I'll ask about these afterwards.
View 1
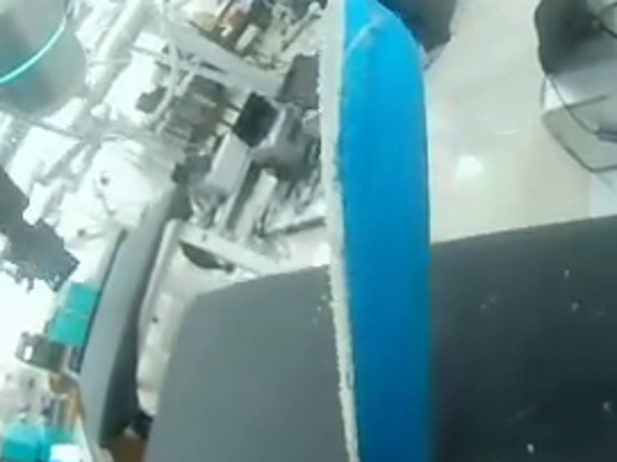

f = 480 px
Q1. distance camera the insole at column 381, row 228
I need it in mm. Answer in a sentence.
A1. The depth is 65 millimetres.

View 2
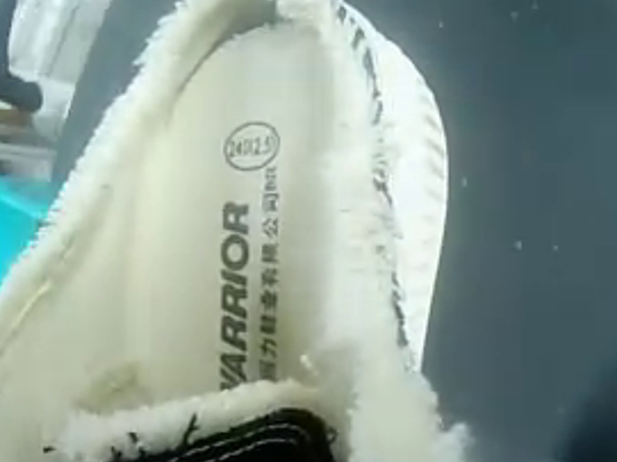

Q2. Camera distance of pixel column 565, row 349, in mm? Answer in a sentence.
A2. The depth is 308 millimetres.

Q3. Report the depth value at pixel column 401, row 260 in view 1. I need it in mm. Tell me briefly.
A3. 66 millimetres from the camera.

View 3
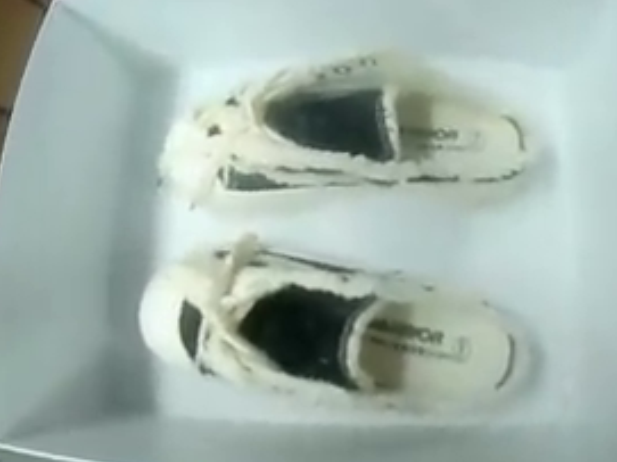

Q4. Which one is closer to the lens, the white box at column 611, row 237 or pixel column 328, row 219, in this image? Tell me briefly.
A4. The white box at column 611, row 237, I think.

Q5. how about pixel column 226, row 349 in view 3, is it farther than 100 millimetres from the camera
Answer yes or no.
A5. Yes.

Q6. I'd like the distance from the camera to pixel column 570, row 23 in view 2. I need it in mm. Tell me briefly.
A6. Looks like 321 millimetres.

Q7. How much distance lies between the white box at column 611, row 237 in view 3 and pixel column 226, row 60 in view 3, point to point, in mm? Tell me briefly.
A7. About 330 millimetres, straight-line.

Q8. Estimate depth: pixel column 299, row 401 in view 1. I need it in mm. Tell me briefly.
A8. Approximately 302 millimetres.

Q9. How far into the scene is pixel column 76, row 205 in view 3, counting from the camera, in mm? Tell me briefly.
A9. Around 335 millimetres.

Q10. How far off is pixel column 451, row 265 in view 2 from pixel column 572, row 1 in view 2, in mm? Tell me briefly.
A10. Roughly 246 millimetres.

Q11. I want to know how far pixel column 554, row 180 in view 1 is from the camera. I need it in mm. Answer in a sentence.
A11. The depth is 1119 millimetres.

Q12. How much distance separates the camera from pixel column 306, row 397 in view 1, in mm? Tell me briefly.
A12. Depth: 296 millimetres.

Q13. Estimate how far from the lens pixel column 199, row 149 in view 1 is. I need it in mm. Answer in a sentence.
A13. It's roughly 3832 millimetres from the lens.

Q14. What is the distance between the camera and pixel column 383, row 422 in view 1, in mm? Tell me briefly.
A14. 68 millimetres.

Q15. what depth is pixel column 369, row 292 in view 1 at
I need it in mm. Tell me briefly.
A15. Roughly 65 millimetres.

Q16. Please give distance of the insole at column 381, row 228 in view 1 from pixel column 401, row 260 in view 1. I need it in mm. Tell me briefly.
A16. Roughly 5 millimetres.

